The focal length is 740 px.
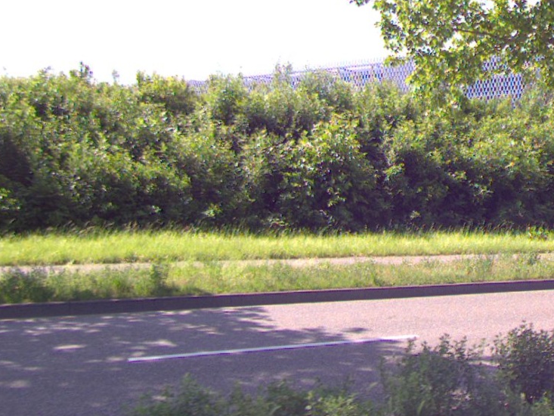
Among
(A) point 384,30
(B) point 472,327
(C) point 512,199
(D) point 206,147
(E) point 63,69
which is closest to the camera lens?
(B) point 472,327

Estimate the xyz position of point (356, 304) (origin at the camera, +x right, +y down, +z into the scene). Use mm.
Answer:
(1060, 1229, 9879)

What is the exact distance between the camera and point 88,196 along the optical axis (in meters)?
22.4

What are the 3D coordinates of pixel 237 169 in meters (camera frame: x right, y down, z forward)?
(-1.26, -1.26, 26.29)

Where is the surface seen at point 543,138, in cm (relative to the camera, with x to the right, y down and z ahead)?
(1065, -271, 2848)

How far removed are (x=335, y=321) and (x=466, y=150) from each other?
20.7 m

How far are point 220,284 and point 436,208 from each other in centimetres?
1713

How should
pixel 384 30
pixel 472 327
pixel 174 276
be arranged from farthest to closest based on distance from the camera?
1. pixel 384 30
2. pixel 174 276
3. pixel 472 327

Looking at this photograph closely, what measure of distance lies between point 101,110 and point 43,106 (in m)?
2.34

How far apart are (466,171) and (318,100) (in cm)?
624

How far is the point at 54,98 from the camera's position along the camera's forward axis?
26.3 m

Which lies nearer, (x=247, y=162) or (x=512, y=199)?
(x=247, y=162)

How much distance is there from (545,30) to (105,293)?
9.97m

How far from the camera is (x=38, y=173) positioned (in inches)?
874

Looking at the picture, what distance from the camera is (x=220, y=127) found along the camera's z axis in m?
27.2

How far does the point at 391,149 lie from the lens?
87.2ft

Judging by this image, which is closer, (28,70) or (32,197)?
(32,197)

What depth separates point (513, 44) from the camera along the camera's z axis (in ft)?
55.2

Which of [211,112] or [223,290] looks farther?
[211,112]

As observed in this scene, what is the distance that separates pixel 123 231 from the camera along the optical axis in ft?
64.1

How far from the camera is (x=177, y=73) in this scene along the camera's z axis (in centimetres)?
3152

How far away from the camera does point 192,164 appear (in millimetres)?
24102

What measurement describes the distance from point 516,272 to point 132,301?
617cm
